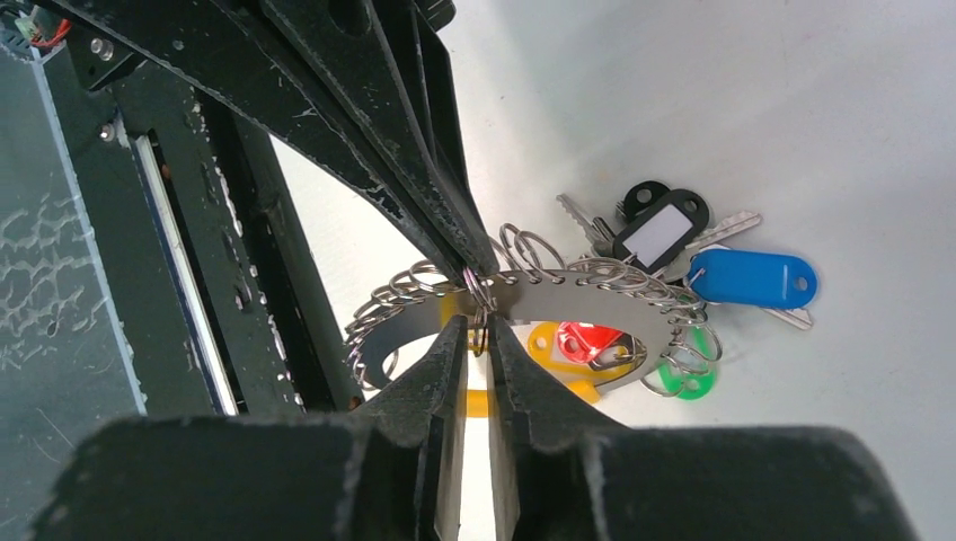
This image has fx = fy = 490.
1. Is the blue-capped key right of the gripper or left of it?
The blue-capped key lies to the gripper's right.
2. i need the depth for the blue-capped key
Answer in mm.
The blue-capped key sits 193 millimetres from the camera.
